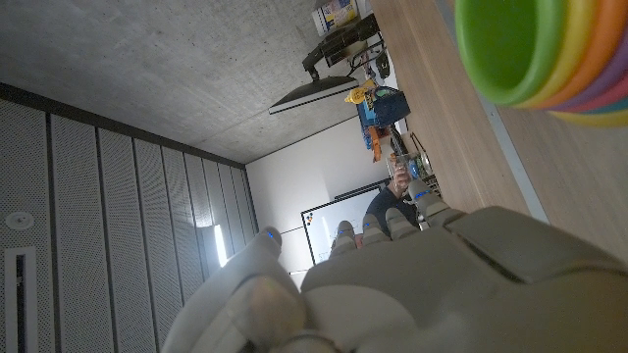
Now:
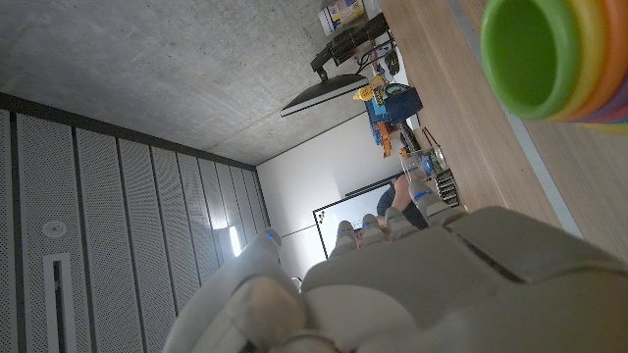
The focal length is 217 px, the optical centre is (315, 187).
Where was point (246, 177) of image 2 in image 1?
[235, 176]
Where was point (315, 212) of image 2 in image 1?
[303, 213]
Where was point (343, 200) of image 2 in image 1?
[332, 203]
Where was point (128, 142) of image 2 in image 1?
[108, 133]
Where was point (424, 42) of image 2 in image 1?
[411, 42]
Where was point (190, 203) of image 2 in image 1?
[174, 199]
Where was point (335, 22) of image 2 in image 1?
[328, 22]
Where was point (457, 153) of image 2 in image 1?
[442, 159]
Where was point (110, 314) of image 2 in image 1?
[79, 313]
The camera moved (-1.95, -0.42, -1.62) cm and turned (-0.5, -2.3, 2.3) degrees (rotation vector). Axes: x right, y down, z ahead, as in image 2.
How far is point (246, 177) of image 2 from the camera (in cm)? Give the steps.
Same point in image 1: (235, 176)
Lens distortion: small
Corrected for the turn = (235, 176) rotated by (0.5, 2.3, -2.3) degrees = (244, 177)
Shift in x = 244 − 246 = -2 px, too small to triangulate
Depth by eye ≈ 246.2 cm
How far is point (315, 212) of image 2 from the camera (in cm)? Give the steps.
Same point in image 1: (303, 213)
Lens distortion: small
Corrected for the turn = (303, 213) rotated by (0.5, 2.3, -2.3) degrees = (313, 211)
Shift in x = 313 − 315 = -2 px, too small to triangulate
Depth by eye ≈ 214.3 cm
